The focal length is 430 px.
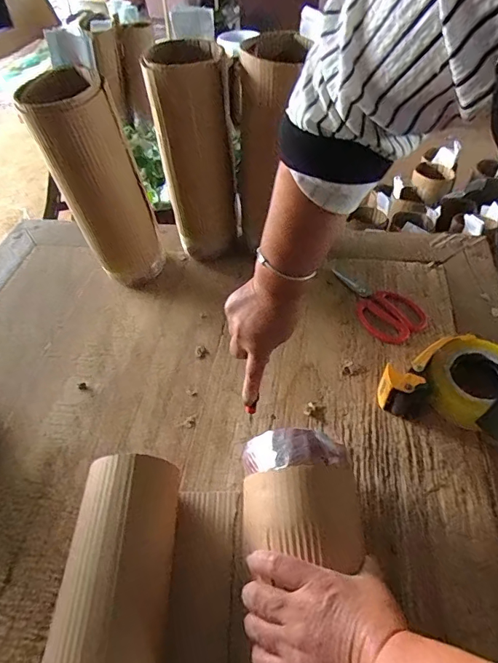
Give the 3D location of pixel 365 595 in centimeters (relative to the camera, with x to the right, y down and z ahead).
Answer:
(9.2, 20.9, 34.6)

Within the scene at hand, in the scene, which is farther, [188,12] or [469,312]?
[469,312]

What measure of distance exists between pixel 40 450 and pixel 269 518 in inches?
13.32

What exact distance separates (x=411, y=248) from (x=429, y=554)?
51.9cm

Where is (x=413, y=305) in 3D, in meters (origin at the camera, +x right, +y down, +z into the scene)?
(0.271, -0.044, 0.705)

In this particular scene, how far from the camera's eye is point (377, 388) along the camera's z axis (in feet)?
1.974

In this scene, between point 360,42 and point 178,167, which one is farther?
point 178,167

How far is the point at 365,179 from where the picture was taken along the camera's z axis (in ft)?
1.234

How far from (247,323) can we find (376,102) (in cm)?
26.4

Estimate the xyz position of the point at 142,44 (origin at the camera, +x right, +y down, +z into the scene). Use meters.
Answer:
(-0.368, -0.991, 1.442)

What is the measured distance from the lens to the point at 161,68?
54.3 cm

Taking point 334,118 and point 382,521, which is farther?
point 382,521

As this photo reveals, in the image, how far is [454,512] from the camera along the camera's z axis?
1.659 ft

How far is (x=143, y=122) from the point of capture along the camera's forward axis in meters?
1.525

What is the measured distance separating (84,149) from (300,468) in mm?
488

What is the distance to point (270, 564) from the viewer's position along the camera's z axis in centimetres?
37.7

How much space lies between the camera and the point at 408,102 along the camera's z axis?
0.291 meters

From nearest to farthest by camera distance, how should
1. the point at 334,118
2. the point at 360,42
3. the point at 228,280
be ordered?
the point at 360,42 < the point at 334,118 < the point at 228,280

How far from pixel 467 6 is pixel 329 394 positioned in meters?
0.476

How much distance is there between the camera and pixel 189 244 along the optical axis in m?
0.783

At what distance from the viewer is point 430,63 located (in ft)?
0.819

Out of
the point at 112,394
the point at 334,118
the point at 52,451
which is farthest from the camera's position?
the point at 112,394

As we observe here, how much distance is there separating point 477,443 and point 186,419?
38.0 centimetres
